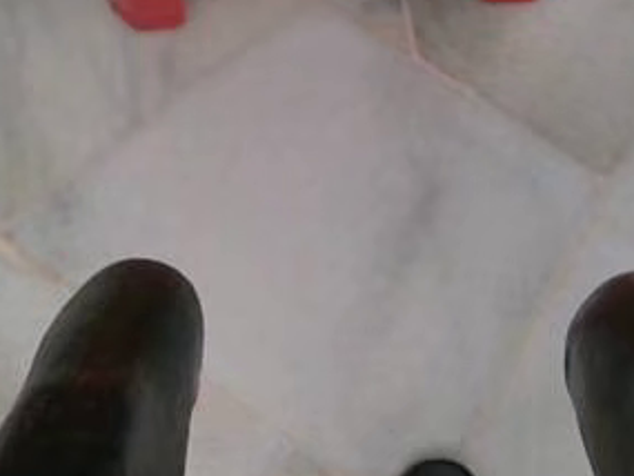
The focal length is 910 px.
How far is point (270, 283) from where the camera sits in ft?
2.204

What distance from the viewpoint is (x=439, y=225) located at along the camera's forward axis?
674 mm

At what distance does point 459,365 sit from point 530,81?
0.737ft

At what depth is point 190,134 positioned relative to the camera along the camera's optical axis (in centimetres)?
70.0

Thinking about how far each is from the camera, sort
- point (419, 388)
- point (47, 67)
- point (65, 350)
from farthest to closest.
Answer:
1. point (47, 67)
2. point (419, 388)
3. point (65, 350)

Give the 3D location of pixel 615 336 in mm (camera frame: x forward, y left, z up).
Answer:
(94, -31, -11)

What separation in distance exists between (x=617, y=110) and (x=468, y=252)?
0.522 ft

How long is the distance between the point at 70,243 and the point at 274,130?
0.583 ft

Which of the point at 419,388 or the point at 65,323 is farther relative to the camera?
the point at 419,388

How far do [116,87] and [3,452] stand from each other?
66.6 cm

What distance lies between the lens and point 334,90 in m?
0.701

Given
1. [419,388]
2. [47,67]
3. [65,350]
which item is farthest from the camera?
[47,67]

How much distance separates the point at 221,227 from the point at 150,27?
16.9 cm

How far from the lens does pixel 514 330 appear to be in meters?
0.654

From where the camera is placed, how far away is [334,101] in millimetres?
699

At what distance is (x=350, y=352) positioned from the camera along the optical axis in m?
0.657

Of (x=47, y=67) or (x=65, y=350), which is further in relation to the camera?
(x=47, y=67)

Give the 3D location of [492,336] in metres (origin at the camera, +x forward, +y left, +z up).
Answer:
(0.654, -0.127, -0.073)

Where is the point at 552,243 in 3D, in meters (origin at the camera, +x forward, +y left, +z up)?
(0.667, -0.173, -0.005)

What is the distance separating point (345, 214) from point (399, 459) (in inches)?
7.24

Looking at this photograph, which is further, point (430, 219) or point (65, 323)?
point (430, 219)

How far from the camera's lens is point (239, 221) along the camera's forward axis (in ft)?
2.241

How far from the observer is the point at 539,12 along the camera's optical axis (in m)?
0.707
